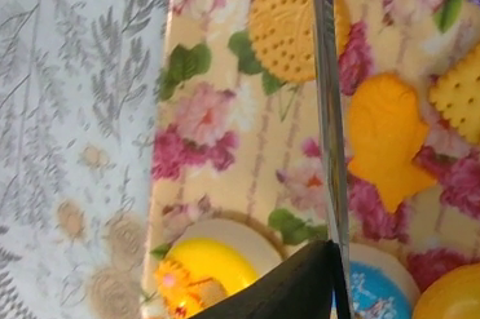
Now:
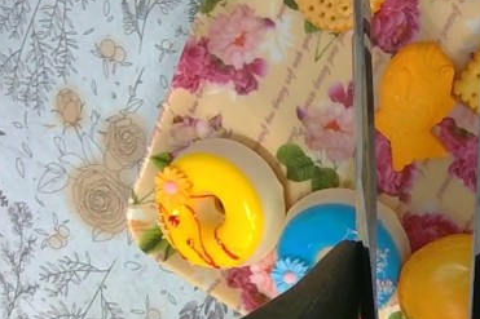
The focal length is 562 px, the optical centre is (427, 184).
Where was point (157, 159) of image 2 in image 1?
[156, 253]
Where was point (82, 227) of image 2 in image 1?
out of view
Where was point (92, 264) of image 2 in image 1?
out of view
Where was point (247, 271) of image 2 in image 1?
out of view
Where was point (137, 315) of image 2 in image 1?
out of view
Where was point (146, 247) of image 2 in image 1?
out of view
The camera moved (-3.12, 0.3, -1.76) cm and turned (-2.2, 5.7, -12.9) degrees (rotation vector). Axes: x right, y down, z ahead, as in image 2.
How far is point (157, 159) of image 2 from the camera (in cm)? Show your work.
Same point in image 1: (156, 253)
Lens distortion: small
With the camera's turn undone = (156, 253) rotated by (2.2, -5.7, 12.9) degrees = (78, 163)
Parallax in x = 78 − 157 = -79 px
Pixels from centre = 78 − 427 = -349 px
Depth = (focal length × move right − pixels from centre × move ahead) / parallax = (562 × (-3.12) − (-349) × (-1.76)) / (-79) = (-1753.44 − 614.24) / (-79) = -2367.68 / (-79) = 30.0 cm
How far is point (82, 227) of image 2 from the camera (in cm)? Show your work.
Same point in image 1: out of view, so can't triangulate
Depth by eye ≈ 33.8 cm
